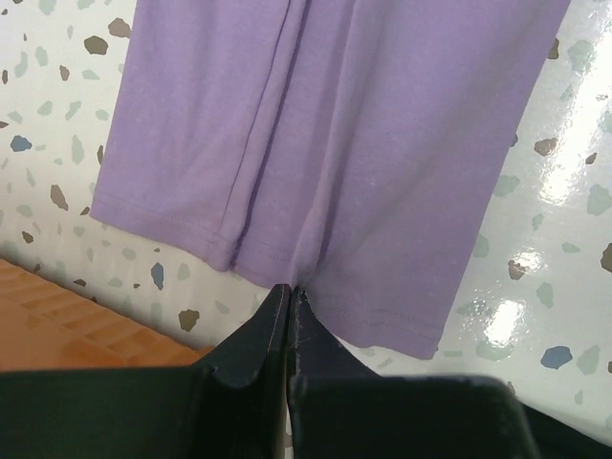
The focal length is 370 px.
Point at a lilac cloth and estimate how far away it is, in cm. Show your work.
Location: (337, 174)
Endpoints: (130, 45), (494, 184)
Size in the image = sqrt((494 - 130)**2 + (184 - 45)**2) = 390 px
True size ~ 24.7 cm
Distance from the camera = focal length * true size / size in the image = 370 * 24.7 / 390 = 23.4 cm
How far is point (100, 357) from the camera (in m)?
0.203
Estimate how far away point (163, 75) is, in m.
0.246
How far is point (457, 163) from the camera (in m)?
0.201
